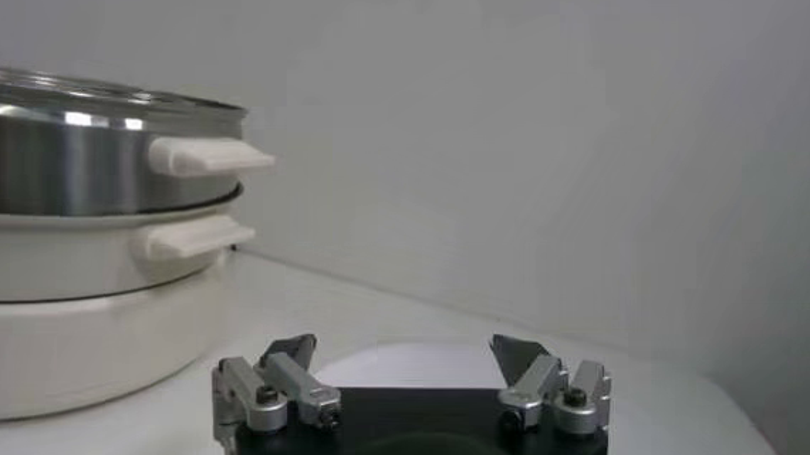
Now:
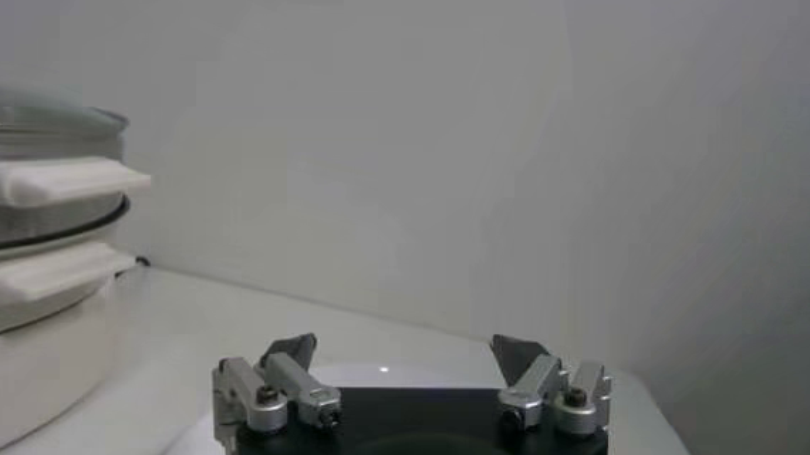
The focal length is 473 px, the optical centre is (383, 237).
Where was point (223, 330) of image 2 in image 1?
[310, 310]
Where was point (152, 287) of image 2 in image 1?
[243, 271]
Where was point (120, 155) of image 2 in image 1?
[243, 140]
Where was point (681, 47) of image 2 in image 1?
[778, 47]
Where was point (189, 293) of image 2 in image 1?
[274, 277]
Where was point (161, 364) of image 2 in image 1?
[259, 335]
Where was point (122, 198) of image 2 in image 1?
[237, 182]
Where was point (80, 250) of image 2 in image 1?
[212, 221]
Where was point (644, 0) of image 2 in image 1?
[739, 0]
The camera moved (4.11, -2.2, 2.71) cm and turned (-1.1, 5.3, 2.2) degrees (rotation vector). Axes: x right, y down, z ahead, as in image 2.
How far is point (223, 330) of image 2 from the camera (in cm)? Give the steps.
In image 1: (310, 310)
Lens distortion: small
Corrected for the turn = (310, 310) rotated by (1.1, -5.3, -2.2) degrees = (267, 306)
Shift in x = 267 - 223 = 44 px
Pixels from centre = 267 - 383 = -116 px
Depth = (focal length * move right - pixels from centre * move ahead) / shift = (473 * 4.11 - (-116) * 2.71) / 44 = (1944.03 - (-314.36)) / 44 = 2258.39 / 44 = 51.3 cm
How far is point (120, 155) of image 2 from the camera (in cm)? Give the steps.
In image 1: (243, 140)
Lens distortion: small
Corrected for the turn = (243, 140) rotated by (1.1, -5.3, -2.2) degrees = (189, 134)
Shift in x = 189 - 120 = 69 px
Pixels from centre = 189 - 383 = -194 px
Depth = (focal length * move right - pixels from centre * move ahead) / shift = (473 * 4.11 - (-194) * 2.71) / 69 = (1944.03 - (-525.74)) / 69 = 2469.77 / 69 = 35.8 cm
